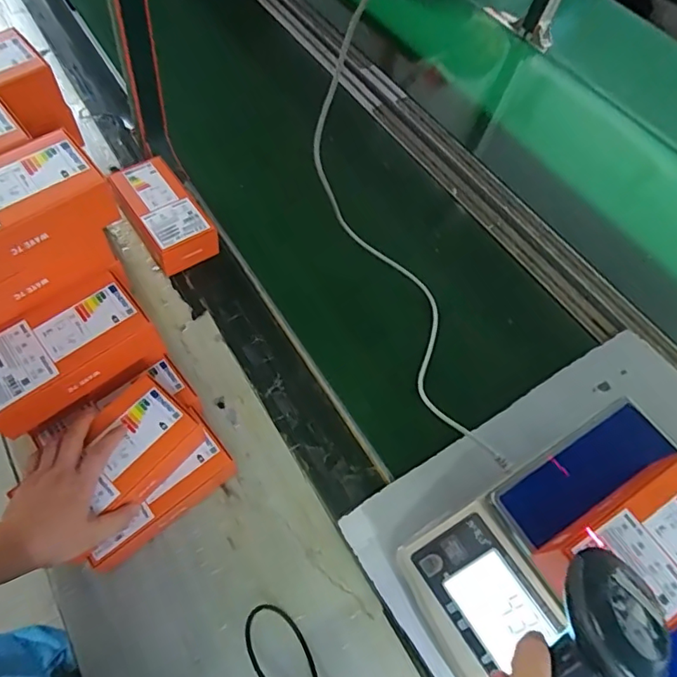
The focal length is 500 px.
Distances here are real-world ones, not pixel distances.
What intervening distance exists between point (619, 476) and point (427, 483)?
0.20 metres

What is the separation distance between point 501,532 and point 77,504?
0.41 m

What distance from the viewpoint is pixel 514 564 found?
1.692ft

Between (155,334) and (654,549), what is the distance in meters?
0.51

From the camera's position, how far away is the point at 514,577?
518 millimetres

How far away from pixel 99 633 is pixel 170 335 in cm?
36.4

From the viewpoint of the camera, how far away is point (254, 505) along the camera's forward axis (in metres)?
0.60

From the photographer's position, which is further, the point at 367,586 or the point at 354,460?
the point at 354,460

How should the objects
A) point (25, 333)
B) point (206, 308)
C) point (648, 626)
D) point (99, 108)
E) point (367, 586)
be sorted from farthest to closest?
1. point (99, 108)
2. point (206, 308)
3. point (367, 586)
4. point (25, 333)
5. point (648, 626)

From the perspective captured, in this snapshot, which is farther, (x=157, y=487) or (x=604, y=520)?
(x=157, y=487)

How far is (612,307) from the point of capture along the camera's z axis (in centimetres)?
85.4

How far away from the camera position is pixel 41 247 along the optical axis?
46.3 centimetres

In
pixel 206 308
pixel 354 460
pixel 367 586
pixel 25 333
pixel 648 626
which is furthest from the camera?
pixel 206 308

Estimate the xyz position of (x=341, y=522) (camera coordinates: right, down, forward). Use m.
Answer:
(0.000, 0.216, 0.596)

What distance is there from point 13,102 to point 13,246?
0.22 m

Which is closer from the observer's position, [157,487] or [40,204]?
[40,204]

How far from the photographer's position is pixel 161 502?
1.779 feet

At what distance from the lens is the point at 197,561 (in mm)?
571

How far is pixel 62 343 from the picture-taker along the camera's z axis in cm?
49.8

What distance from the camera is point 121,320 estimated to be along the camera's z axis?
52.1 centimetres

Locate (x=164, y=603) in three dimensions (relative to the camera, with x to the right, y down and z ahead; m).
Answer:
(-0.197, 0.296, 0.548)

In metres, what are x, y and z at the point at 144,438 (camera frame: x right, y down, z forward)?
(-0.208, 0.106, 0.517)

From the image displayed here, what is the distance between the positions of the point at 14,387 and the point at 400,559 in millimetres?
440
